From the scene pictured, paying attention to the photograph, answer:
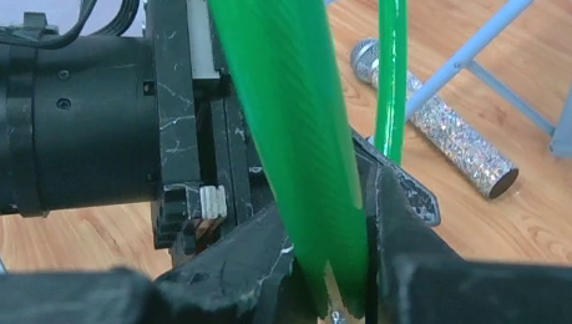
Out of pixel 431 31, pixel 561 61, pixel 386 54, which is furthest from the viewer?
pixel 431 31

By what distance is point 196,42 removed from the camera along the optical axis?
0.167 metres

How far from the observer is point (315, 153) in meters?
0.071

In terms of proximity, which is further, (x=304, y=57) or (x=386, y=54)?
(x=386, y=54)

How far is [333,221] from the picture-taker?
0.260 feet

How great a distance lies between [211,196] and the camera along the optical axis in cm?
14.8

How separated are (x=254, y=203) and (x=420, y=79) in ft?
1.560

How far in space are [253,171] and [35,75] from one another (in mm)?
68

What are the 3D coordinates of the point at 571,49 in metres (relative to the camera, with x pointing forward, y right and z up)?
(0.600, 0.346, 0.136)

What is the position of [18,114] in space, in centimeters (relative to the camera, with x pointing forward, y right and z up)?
(15.7, -7.3, 1.4)

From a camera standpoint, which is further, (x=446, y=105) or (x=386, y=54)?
(x=446, y=105)

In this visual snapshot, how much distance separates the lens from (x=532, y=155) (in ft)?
1.690

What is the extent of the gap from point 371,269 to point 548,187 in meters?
0.470

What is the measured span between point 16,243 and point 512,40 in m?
0.579

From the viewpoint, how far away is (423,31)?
25.72 inches

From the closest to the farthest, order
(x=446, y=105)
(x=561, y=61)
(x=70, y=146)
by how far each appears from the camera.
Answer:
(x=70, y=146) < (x=446, y=105) < (x=561, y=61)

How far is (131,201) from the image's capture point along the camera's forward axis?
0.182 meters

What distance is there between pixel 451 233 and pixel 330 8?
36.9cm

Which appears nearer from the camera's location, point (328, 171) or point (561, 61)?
point (328, 171)

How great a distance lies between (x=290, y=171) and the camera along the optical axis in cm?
7.3

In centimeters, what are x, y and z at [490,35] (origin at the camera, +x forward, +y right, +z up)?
(38.8, 15.7, 9.7)

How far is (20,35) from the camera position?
0.167 meters
